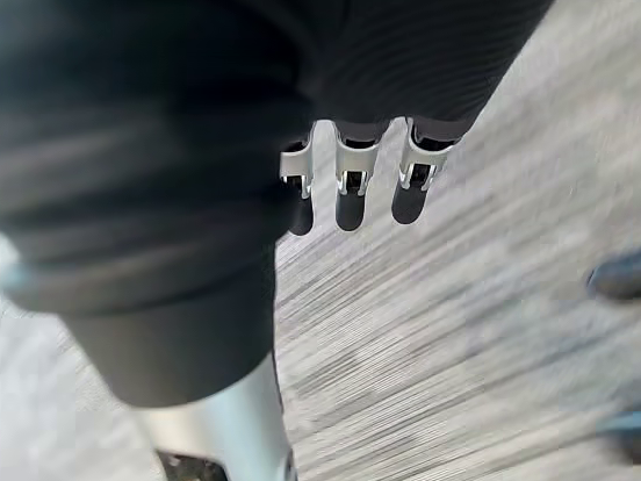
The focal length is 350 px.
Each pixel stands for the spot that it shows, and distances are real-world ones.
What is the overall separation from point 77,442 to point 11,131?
1.321 metres

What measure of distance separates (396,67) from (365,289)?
56.0 cm

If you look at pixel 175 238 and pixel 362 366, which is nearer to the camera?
pixel 175 238

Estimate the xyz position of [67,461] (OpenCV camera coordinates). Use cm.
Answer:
(-75.6, 66.3, 102.7)

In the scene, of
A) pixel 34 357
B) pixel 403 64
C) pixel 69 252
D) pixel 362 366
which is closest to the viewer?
pixel 69 252

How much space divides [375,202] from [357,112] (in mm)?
532

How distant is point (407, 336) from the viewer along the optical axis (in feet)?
1.914

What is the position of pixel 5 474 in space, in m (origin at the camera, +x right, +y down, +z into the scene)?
(-1.135, 0.842, 1.217)

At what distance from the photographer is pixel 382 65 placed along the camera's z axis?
7.4 centimetres

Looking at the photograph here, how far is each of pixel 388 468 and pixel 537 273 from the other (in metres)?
0.411

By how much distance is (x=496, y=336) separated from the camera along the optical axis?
1.719 ft

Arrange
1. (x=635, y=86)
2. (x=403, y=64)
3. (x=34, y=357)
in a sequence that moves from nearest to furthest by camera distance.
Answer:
(x=403, y=64) → (x=635, y=86) → (x=34, y=357)

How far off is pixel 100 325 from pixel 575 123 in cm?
60.9

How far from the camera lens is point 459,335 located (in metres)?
0.547

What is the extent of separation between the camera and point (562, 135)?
496mm

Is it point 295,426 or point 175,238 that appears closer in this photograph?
point 175,238

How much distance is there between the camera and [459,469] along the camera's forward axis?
1.778ft

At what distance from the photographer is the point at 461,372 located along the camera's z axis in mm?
544

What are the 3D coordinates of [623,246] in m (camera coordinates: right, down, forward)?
(0.404, 0.009, 0.461)

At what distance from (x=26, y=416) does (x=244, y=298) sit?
1.560 m

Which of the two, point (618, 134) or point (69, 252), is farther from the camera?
point (618, 134)

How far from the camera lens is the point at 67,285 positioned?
0.050 m

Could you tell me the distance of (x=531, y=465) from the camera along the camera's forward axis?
49.9cm
